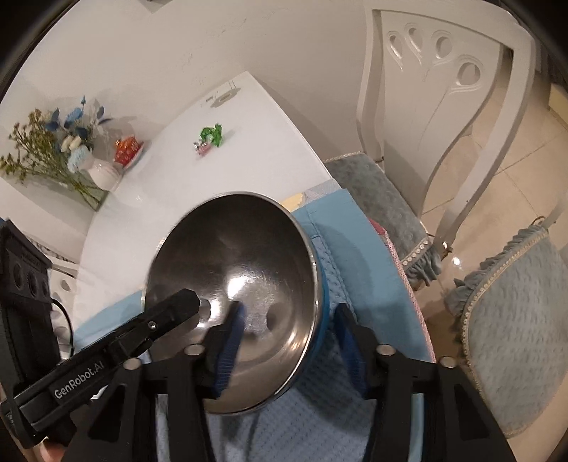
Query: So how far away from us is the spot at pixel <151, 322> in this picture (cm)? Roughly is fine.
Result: Approximately 10 centimetres
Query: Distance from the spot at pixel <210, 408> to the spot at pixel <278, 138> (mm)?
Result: Approximately 278 millimetres
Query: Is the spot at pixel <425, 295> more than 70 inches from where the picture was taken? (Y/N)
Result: N
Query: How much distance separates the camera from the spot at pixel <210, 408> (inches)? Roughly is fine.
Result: Approximately 3 inches
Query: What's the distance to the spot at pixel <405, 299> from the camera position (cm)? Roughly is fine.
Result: Approximately 11 centimetres
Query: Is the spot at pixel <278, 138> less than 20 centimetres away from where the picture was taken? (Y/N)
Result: N
